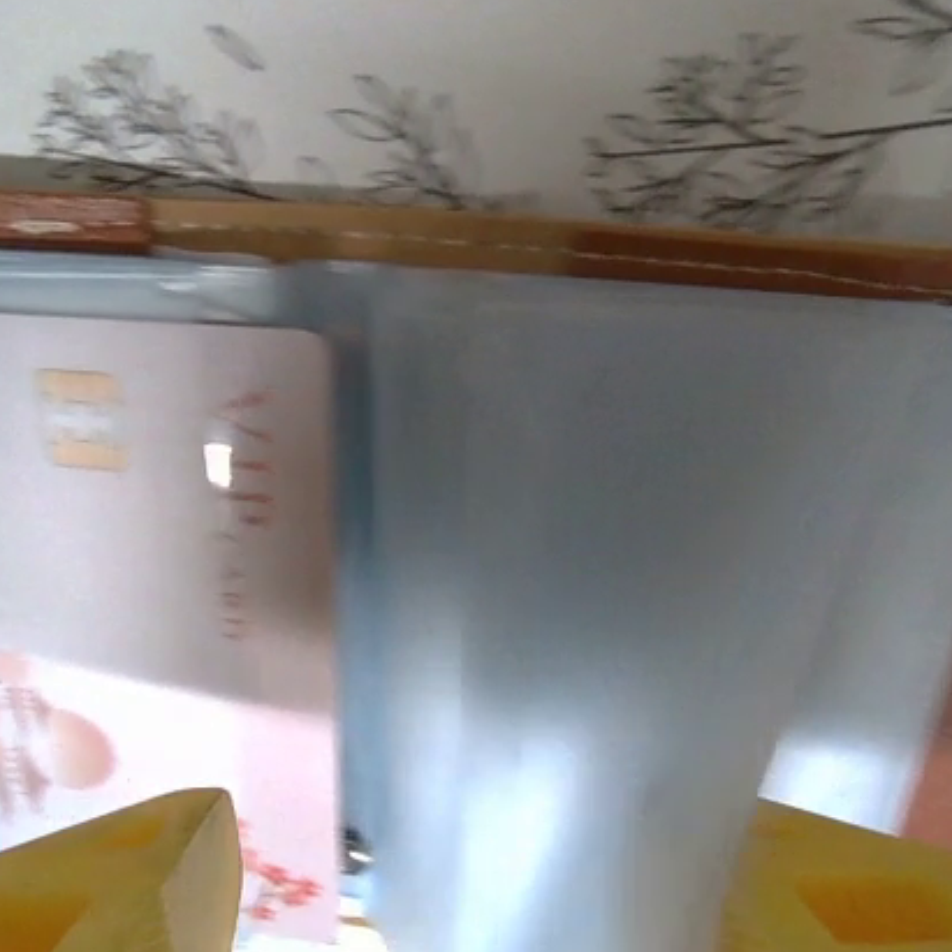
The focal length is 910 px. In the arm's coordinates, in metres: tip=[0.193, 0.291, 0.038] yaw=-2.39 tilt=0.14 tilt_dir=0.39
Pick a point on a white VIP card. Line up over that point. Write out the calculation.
White VIP card: at (107, 487)
Going straight down, the gripper lands at: (459, 714)
Error right in the image ≈ -0.039 m
Error up in the image ≈ 0.030 m
Image right, in the arm's axes = (cos(yaw), sin(yaw)) = (cos(-2.39), sin(-2.39)) = (-0.731, -0.683)
Image up, in the arm's axes = (-sin(yaw), cos(yaw)) = (0.683, -0.731)
Move = error right × image right + error up × image up = -0.039 × (-0.731, -0.683) + 0.030 × (0.683, -0.731) = (0.049, 0.005) m
Target = tip + move = (0.193, 0.291) + (0.049, 0.005) = (0.242, 0.296) m
Distance to move = √(0.049² + 0.005²) = 0.049 m
Lined up to begin with (within 0.02 m)? 0.049 ≥ 0.02, so no
